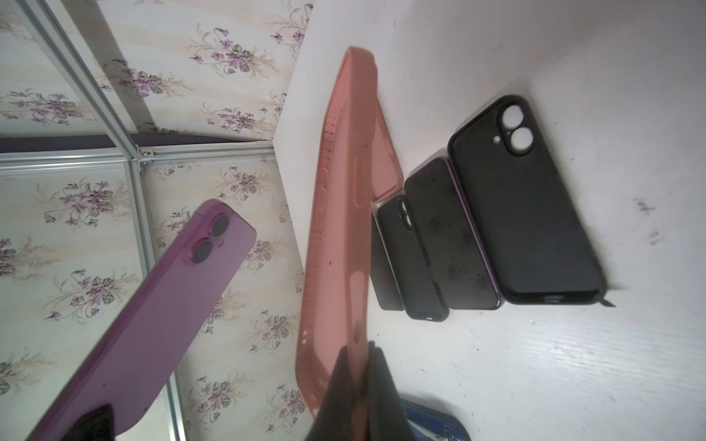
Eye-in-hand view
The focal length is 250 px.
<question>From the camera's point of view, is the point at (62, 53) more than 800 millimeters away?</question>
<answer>nope</answer>
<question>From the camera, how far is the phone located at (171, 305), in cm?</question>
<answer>15.5 centimeters</answer>
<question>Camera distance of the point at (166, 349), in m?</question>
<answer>0.165 meters</answer>
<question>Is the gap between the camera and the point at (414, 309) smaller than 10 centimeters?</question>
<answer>nope</answer>
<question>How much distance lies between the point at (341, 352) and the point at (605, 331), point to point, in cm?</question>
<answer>19.6 centimeters</answer>
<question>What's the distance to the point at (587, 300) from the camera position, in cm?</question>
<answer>17.1 centimeters</answer>
